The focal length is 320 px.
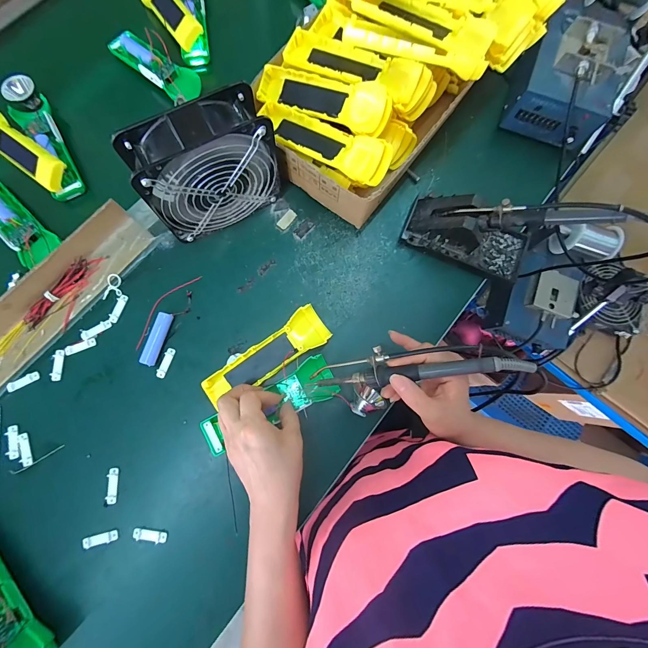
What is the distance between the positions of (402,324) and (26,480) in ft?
1.609

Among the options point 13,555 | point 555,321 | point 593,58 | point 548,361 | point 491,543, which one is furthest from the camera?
point 548,361

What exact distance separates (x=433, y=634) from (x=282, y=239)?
40.0cm

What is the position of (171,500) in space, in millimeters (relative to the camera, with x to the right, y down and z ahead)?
(-180, 206, 380)

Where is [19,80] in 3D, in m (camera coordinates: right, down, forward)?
(-0.457, -0.366, 0.445)

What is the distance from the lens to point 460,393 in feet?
1.045

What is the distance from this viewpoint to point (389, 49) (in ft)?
1.155

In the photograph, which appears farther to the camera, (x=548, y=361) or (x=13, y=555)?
(x=548, y=361)

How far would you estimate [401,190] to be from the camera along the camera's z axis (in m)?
0.468

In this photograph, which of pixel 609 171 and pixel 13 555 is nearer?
pixel 13 555

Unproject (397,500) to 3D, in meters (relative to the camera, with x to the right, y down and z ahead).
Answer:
(0.058, 0.141, 0.268)

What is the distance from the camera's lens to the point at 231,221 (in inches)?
16.64

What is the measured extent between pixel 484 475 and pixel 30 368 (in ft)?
1.668

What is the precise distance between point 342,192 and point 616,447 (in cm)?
107.7

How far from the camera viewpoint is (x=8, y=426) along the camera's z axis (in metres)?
0.374

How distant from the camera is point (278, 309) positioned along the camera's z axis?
1.384 ft

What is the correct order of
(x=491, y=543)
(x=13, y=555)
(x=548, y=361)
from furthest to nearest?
(x=548, y=361), (x=13, y=555), (x=491, y=543)

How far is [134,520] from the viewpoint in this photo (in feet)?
1.222

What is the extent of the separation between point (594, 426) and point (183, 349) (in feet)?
3.929

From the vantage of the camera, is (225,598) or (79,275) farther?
(79,275)

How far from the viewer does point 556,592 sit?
193 millimetres

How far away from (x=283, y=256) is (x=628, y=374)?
706 mm

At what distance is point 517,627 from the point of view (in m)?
0.185
